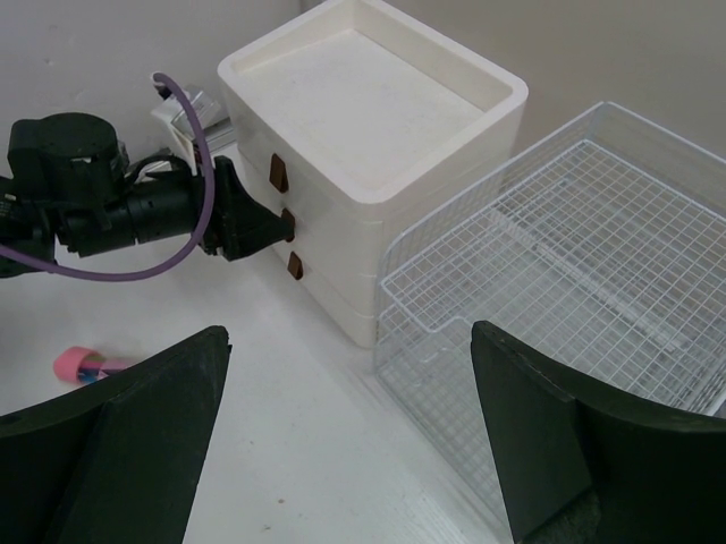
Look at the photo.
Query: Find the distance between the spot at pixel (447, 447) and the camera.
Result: 19.2 in
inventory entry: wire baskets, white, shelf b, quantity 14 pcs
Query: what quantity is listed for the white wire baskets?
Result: the listed quantity is 14 pcs.
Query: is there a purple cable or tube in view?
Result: yes, a purple one curves past the black robot arm on the left.
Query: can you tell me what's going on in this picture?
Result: a black robot arm with a purple cable reaches toward a white box with brown tabs, next to a white wire basket and a small pink-ended item on a white surface.
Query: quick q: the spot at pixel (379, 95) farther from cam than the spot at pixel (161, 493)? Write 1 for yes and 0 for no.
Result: 1
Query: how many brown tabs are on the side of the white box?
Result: there are three brown tabs on it.
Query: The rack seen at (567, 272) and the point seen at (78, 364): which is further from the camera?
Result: the rack
